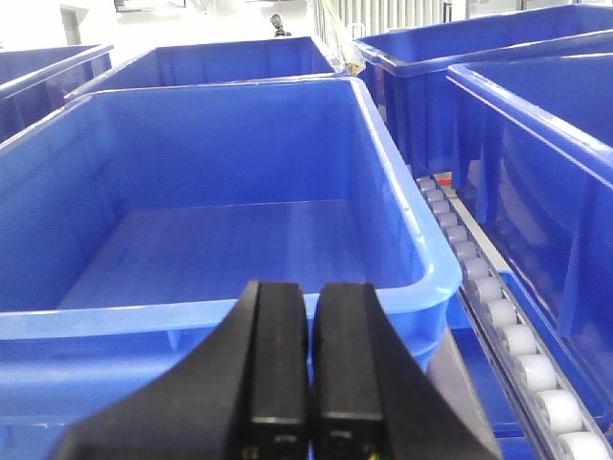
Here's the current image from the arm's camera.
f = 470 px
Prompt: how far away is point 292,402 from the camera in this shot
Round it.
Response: 8 centimetres.

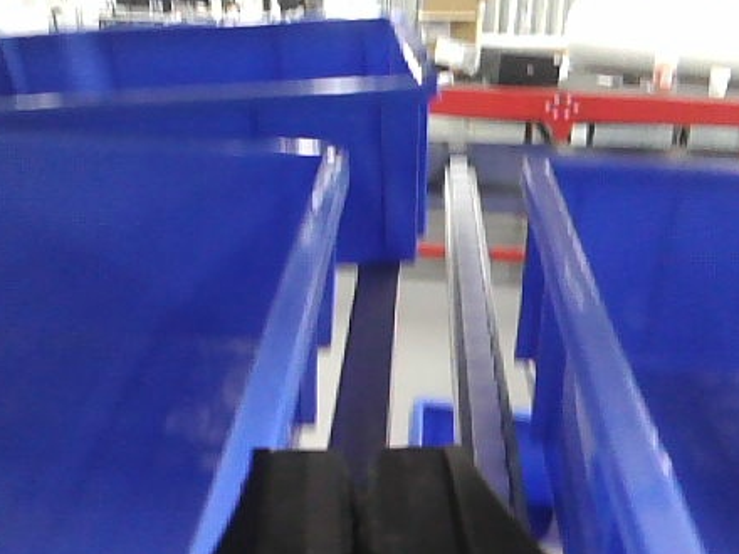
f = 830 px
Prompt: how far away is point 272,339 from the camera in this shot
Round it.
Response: 37 centimetres.

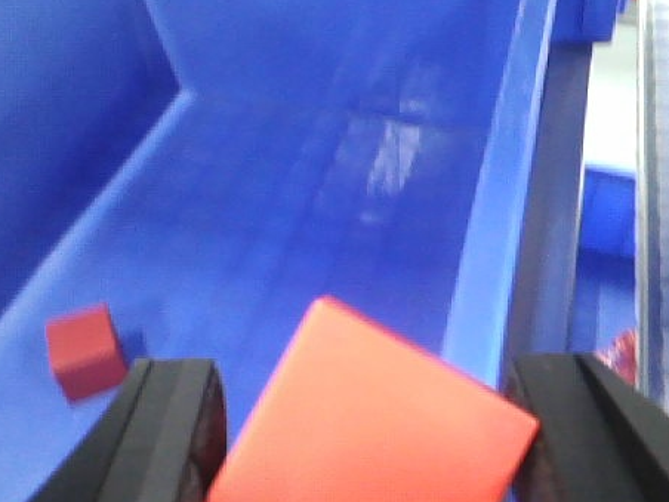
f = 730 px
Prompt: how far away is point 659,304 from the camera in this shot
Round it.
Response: 47 centimetres.

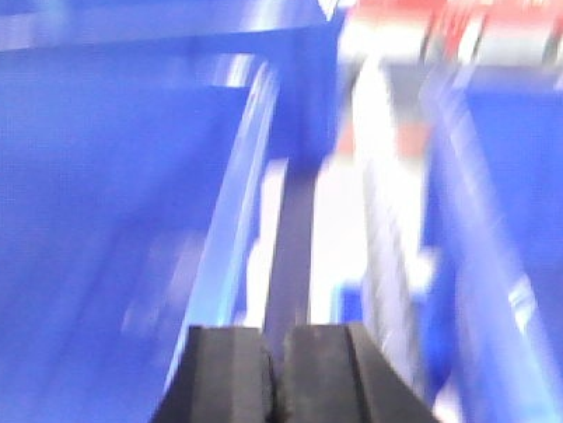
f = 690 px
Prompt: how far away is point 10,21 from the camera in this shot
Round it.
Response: 93 centimetres.

